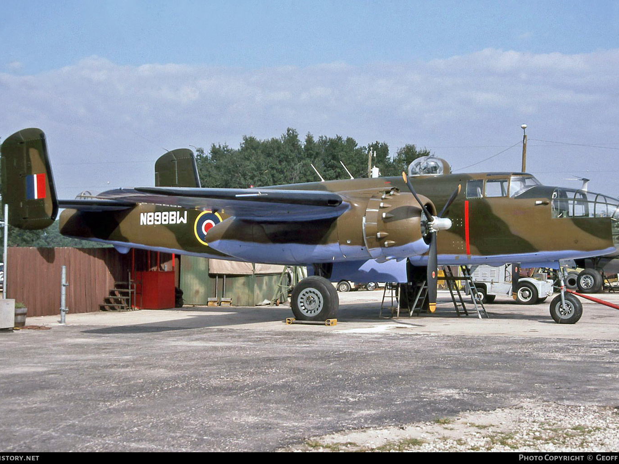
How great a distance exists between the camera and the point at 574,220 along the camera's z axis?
15.3 metres

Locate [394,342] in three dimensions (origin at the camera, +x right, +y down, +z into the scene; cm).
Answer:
(159, 206, 1201)

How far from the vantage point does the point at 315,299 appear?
15.8 meters

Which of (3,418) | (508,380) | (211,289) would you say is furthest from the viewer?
(211,289)

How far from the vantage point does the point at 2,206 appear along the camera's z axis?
688 inches

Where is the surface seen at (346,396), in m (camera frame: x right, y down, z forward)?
(0.40, 1.77, 6.92)

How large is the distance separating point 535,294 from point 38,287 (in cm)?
1795

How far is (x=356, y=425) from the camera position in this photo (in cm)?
565

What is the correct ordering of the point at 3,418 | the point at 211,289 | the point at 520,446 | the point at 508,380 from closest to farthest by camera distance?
the point at 520,446 → the point at 3,418 → the point at 508,380 → the point at 211,289

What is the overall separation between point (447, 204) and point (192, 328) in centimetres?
699

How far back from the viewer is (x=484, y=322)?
16.7 metres

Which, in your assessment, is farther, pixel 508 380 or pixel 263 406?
pixel 508 380

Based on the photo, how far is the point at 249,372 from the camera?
8.54 m

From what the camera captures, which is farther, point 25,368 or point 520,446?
point 25,368

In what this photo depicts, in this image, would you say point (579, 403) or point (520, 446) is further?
point (579, 403)

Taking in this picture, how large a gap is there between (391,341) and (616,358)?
12.9 feet

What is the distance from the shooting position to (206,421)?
5.83 meters

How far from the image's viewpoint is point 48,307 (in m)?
19.2

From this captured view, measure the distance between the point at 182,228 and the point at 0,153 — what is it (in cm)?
582

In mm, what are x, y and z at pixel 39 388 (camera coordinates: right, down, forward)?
(-3111, 1799, 7447)

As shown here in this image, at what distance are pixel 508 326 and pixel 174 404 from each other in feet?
35.0

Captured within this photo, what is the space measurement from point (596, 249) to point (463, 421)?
1090 cm

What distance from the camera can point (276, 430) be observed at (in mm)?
5484
